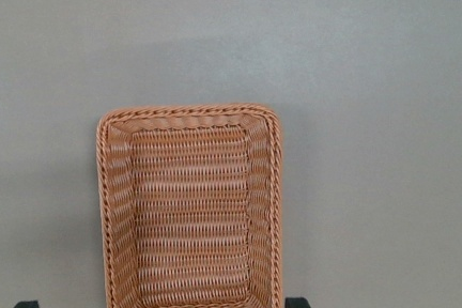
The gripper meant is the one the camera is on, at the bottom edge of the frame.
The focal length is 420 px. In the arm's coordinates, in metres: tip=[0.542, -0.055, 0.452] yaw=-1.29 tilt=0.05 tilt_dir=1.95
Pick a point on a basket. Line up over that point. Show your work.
Basket: pixel (189, 174)
Spot straight below the gripper: (195, 159)
Offset right in the image ≈ -0.008 m
Offset up in the image ≈ -0.022 m
Image right, in the arm's axes = (cos(yaw), sin(yaw)) = (cos(-1.29), sin(-1.29)) = (0.277, -0.961)
Image up, in the arm's axes = (-sin(yaw), cos(yaw)) = (0.961, 0.277)
Move = offset right × image right + offset up × image up = -0.008 × (0.277, -0.961) + (-0.022) × (0.961, 0.277) = (-0.023, 0.002) m
Goal = tip + move = (0.542, -0.055) + (-0.023, 0.002) = (0.519, -0.053) m
Distance to move = √((-0.023)² + 0.002²) = 0.023 m
Lined up to begin with (within 0.02 m)? 0.023 ≥ 0.02, so no
